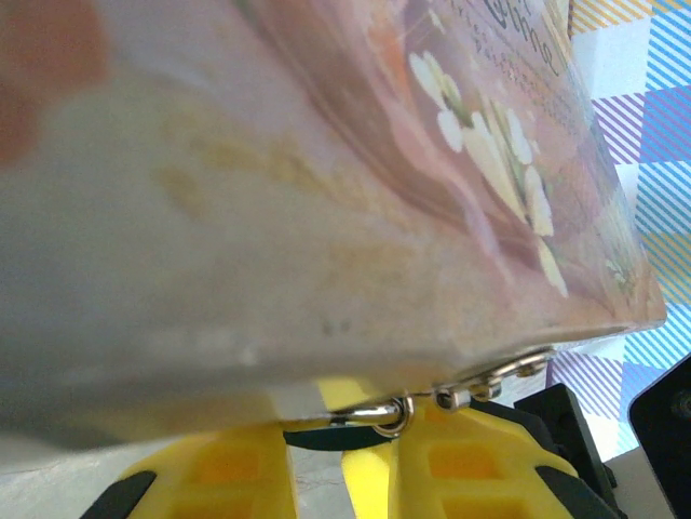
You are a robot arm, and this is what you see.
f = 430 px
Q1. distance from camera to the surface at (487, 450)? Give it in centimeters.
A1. 7.0

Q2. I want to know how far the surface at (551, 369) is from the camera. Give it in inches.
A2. 25.1

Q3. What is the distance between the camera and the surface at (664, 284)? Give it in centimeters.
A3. 53.4

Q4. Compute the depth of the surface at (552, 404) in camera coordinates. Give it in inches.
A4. 6.8

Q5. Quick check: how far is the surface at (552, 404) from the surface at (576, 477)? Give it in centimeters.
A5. 12.6

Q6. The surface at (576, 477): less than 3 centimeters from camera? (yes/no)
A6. no

